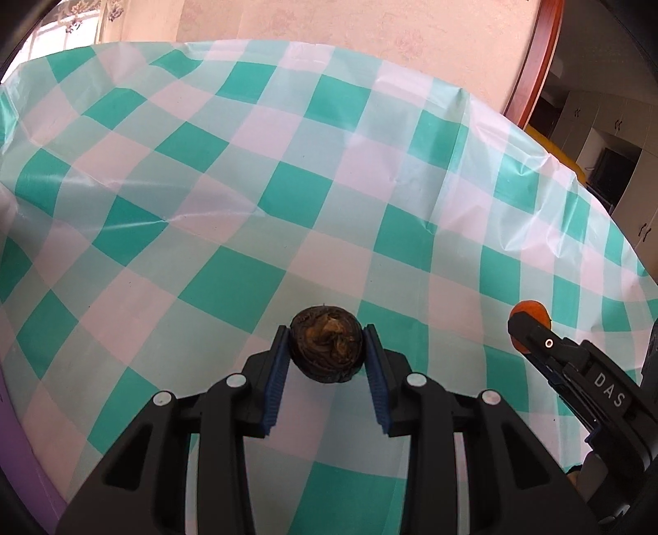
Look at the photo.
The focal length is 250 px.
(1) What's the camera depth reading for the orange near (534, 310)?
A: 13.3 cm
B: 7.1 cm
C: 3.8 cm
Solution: A
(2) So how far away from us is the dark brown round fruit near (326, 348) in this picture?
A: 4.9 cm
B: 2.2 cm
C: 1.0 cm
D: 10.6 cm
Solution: D
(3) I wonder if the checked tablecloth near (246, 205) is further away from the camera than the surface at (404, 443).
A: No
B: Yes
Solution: B
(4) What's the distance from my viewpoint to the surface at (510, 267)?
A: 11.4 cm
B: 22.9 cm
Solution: B
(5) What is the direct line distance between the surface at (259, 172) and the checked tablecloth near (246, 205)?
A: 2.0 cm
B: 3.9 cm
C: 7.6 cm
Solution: B
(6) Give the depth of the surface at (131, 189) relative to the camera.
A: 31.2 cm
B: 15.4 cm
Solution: B
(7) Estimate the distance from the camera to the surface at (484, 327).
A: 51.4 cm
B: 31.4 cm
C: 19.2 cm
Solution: C
